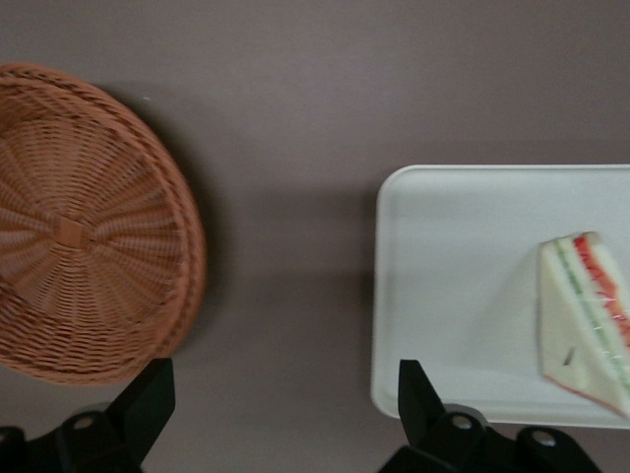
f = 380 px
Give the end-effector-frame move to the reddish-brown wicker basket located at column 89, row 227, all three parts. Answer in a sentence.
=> Relative to the gripper's fingertips, the reddish-brown wicker basket is positioned 21 cm left, 3 cm up and 22 cm forward.
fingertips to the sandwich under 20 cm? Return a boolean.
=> False
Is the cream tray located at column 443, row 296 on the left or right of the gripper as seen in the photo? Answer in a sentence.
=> To center on the cream tray, the arm must translate right.
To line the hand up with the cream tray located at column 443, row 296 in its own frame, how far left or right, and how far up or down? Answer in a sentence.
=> Aligning the claw with the cream tray located at column 443, row 296 in the gripper's frame takes 14 cm right and 4 cm down.
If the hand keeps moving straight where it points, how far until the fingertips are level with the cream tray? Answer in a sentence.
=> The forward distance from the fingertips along the gripper's pointing direction to the cream tray is 21 cm.
